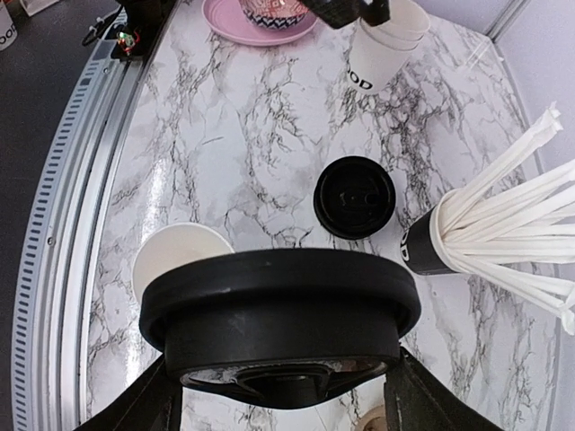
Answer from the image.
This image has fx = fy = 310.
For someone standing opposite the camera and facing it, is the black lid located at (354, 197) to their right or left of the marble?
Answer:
left
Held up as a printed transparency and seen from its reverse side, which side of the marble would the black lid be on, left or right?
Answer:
left
